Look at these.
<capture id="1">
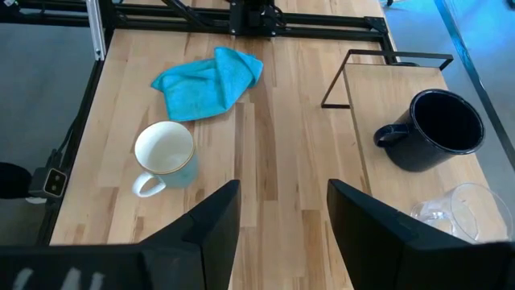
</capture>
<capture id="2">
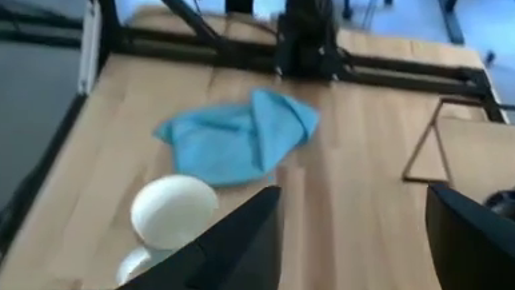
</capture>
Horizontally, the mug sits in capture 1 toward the right.
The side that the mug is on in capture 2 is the left.
